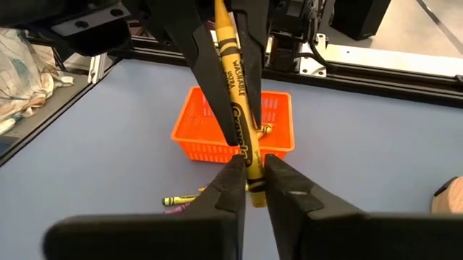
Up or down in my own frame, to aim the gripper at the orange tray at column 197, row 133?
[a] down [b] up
a
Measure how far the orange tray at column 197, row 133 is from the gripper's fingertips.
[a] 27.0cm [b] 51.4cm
a
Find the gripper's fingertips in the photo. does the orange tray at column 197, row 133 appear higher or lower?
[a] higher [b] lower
a
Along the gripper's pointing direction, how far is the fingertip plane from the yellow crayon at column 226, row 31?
1.0cm
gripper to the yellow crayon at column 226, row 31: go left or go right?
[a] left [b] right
a
